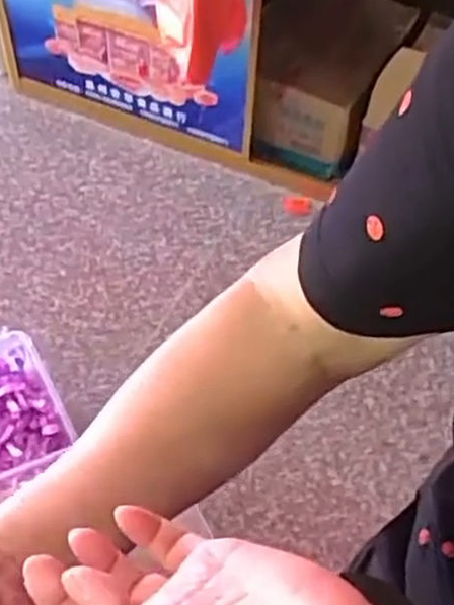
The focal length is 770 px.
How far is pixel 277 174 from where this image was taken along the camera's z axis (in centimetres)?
163.8

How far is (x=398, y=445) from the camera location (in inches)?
49.37

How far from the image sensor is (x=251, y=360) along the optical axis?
1.334ft

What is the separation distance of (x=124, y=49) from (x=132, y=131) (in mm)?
187

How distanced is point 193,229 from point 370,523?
0.681 m

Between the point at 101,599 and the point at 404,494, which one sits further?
the point at 404,494

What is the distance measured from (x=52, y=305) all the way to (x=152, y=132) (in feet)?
1.666

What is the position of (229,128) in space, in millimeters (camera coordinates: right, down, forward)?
(4, -351, 1608)

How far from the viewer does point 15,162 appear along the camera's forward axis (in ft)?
5.510

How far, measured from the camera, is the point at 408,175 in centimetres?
32.1

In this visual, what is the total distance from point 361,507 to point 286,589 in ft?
3.099

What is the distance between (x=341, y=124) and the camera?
1.593 meters

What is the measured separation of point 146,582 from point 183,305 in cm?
109.0

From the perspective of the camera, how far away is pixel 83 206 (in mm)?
1584

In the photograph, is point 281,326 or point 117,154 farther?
point 117,154

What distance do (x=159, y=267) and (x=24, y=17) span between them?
2.237ft

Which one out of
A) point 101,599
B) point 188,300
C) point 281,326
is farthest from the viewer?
point 188,300

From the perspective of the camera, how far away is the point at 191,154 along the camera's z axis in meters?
1.699

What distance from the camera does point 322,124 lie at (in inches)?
62.01

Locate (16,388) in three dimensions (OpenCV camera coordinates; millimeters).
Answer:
(-306, 127, 1113)

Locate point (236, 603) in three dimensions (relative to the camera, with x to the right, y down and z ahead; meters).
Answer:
(0.004, 0.112, 0.279)

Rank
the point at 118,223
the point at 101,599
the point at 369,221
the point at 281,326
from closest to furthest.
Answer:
the point at 101,599 → the point at 369,221 → the point at 281,326 → the point at 118,223
